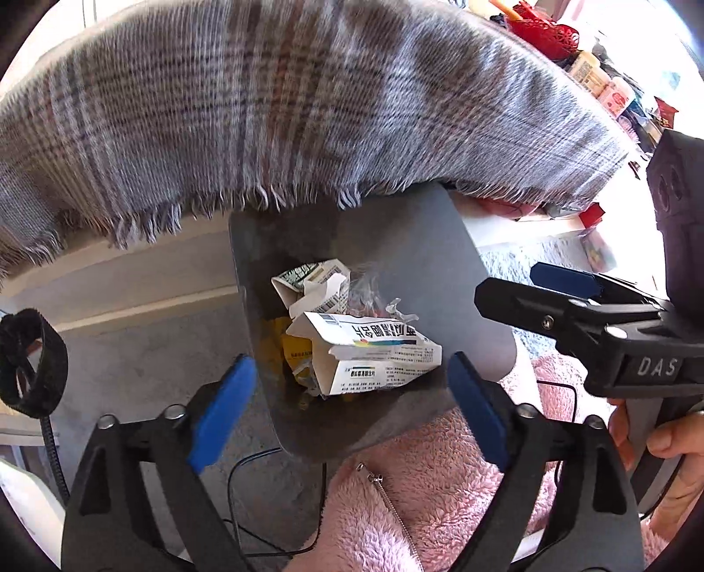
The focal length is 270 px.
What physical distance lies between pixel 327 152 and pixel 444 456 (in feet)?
0.81

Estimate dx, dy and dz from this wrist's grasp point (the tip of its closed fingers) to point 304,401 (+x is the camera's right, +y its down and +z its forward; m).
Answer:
(-0.029, 0.036, 0.020)

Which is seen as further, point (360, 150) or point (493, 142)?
point (493, 142)

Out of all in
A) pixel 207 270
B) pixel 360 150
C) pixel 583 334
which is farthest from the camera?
pixel 207 270

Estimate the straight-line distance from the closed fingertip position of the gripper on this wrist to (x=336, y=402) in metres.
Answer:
0.04

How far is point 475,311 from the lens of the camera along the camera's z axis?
19.6 cm

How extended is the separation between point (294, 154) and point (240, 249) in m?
0.07

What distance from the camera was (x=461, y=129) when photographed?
155 mm

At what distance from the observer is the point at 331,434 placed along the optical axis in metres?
0.15

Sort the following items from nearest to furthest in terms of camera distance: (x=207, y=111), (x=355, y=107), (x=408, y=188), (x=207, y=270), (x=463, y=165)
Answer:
(x=207, y=111)
(x=355, y=107)
(x=463, y=165)
(x=408, y=188)
(x=207, y=270)

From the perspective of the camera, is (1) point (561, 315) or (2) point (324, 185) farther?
(2) point (324, 185)

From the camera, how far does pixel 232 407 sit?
0.08 m

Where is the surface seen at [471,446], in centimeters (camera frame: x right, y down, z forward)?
(10.2, 14.0, 18.6)

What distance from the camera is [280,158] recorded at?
142 millimetres

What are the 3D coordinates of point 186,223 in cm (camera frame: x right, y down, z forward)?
(-12.4, -4.5, 17.2)

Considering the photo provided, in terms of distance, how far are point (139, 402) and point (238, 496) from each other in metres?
0.20

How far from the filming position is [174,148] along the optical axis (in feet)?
0.34

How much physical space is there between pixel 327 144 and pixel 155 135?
0.316ft

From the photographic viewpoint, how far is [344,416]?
0.499ft

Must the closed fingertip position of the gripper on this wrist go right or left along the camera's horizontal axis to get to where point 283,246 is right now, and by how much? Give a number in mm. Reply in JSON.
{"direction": "left", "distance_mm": 47}

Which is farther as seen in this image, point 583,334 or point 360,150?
point 360,150

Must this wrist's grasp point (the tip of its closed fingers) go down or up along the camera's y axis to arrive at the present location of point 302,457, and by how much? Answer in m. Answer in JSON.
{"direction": "down", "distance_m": 0.071}

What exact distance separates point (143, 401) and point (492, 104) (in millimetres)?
520

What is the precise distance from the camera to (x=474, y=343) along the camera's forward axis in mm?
186

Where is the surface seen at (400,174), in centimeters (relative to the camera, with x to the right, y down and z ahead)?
(3.6, -8.3, 19.1)

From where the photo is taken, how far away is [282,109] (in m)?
0.11

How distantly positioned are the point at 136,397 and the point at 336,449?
1.158 ft
